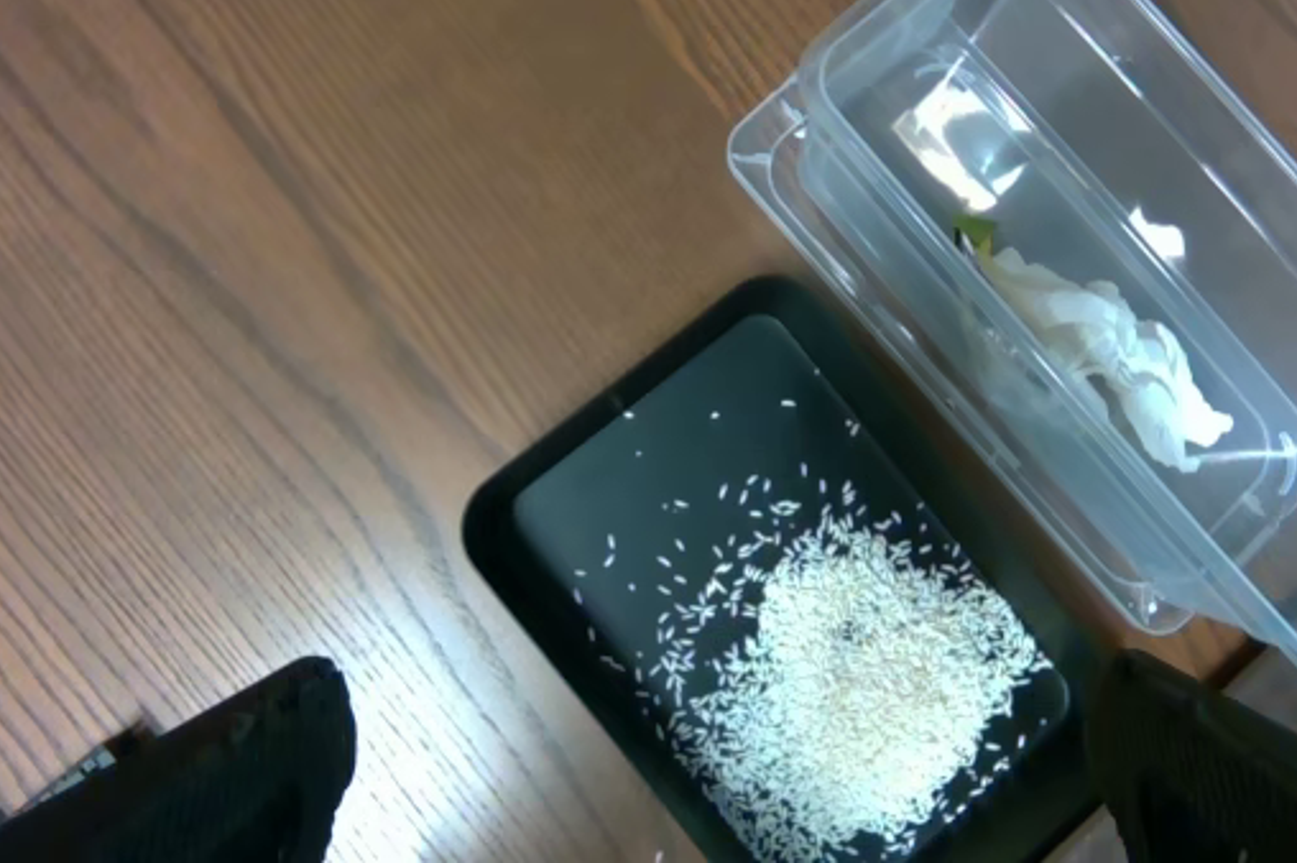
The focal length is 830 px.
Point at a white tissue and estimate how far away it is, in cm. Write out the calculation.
Position in the image: (1111, 348)
Edges: (996, 256), (1217, 441)
Apparent size = √((1217 - 996)² + (441 - 256)²) = 288 px
Real size ≈ 13.4 cm
Depth = focal length · real size / apparent size = 830 · 13.4 / 288 = 38.6 cm
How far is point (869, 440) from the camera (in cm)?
40.3
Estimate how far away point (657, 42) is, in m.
0.41
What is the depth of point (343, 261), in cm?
39.1
